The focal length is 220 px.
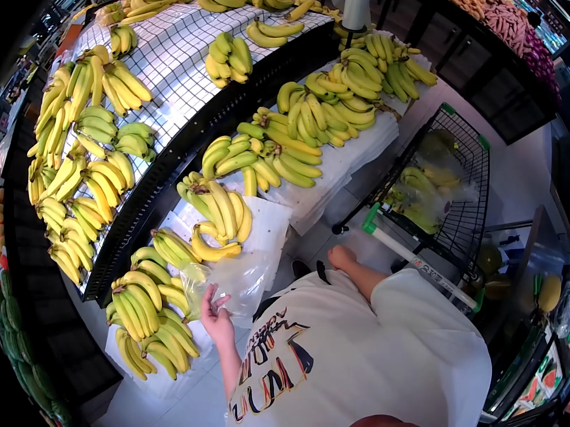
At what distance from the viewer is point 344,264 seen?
2.122 feet

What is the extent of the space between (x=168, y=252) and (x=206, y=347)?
438 mm

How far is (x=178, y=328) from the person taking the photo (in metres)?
0.686

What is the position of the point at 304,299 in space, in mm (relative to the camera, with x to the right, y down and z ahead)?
(35, 171, 410)

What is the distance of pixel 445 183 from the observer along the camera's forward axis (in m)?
0.949

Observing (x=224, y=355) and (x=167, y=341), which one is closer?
(x=224, y=355)

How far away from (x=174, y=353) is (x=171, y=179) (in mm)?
666

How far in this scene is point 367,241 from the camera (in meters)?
1.437

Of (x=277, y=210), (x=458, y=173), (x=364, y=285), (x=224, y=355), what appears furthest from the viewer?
(x=458, y=173)

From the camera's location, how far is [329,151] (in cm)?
81.5

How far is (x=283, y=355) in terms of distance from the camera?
26.8 centimetres

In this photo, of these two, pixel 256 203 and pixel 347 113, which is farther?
pixel 347 113

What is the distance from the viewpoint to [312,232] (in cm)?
150.3

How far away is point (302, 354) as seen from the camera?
243 mm

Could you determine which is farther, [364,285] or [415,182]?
[415,182]

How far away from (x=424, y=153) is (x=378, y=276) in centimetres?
70.4

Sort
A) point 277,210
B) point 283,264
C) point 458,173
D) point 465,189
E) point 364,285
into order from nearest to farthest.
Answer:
point 364,285
point 277,210
point 465,189
point 458,173
point 283,264

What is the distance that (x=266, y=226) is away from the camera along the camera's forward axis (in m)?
0.650

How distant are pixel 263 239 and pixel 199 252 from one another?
0.838 ft

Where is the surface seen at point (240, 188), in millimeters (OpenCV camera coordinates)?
(-164, -92, 801)

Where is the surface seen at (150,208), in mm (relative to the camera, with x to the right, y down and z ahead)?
(-482, -19, 678)

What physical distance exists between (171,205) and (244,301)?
48.3 centimetres

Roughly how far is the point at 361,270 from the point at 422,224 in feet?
1.941
